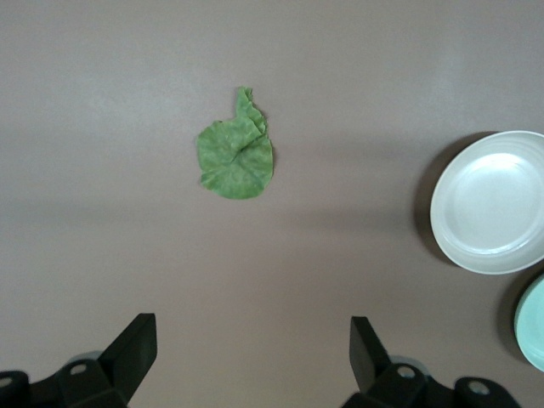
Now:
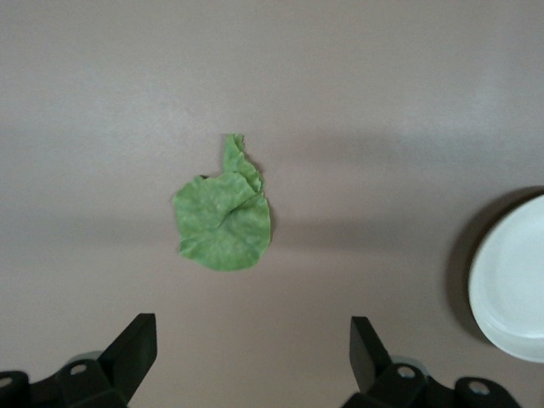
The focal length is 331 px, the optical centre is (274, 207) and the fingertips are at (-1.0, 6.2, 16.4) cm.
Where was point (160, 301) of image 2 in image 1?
[182, 230]
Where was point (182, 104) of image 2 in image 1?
[204, 64]
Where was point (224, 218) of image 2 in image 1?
[236, 154]
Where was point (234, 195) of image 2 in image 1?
[244, 135]
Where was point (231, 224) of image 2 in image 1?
[242, 160]
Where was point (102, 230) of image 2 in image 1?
[139, 167]
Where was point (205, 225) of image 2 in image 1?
[221, 160]
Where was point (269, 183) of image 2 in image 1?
[271, 127]
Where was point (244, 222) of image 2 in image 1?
[252, 158]
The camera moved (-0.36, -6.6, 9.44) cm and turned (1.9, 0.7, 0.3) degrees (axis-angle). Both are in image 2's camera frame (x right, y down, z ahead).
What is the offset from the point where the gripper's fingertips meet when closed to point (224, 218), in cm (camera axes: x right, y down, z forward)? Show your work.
Same point in image 1: (236, 154)
Lens distortion: small
With the camera's turn undone = (236, 154) rotated by (-1.9, -0.7, -0.3) degrees = (232, 165)
Disparity in y = 165 − 218 = -53 px
Pixels from centre = 165 − 207 = -42 px
Depth = (focal length × move down − pixels from centre × move ahead) ÷ disparity = (331 × (-6.6) − (-42) × 9.44) ÷ (-53) = (-2184.6 − (-396.48)) ÷ (-53) = -1788.12 ÷ (-53) = 33.7 cm
Right of the camera = (x − centre x) × depth ÷ focal length = (224 − 274) × 33.7 ÷ 331 = -5.1 cm
Down from the camera = (y − centre y) × depth ÷ focal length = (218 − 207) × 33.7 ÷ 331 = 1.1 cm
From the fingertips = (right, down, depth) − fingertips = (-5.1, 1.1, 33.7) − (-1.0, 6.2, 16.4) = (-4.1, -5.1, 17.3) cm
Between the fingers? no
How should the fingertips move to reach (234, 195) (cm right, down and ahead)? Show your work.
Same point in image 1: (244, 135)
Lens distortion: small
With the camera's turn undone = (244, 135) rotated by (-1.9, -0.7, -0.3) degrees = (240, 147)
Disparity in y = 147 − 195 = -48 px
Pixels from centre = 147 − 207 = -60 px
Depth = (focal length × move down − pixels from centre × move ahead) ÷ disparity = (331 × (-6.6) − (-60) × 9.44) ÷ (-48) = (-2184.6 − (-566.4)) ÷ (-48) = -1618.2 ÷ (-48) = 33.7 cm
Right of the camera = (x − centre x) × depth ÷ focal length = (234 − 274) × 33.7 ÷ 331 = -4.1 cm
Down from the camera = (y − centre y) × depth ÷ focal length = (195 − 207) × 33.7 ÷ 331 = -1.2 cm
From the fingertips = (right, down, depth) − fingertips = (-4.1, -1.2, 33.7) − (-1.0, 6.2, 16.4) = (-3.1, -7.4, 17.3) cm
Between the fingers? no
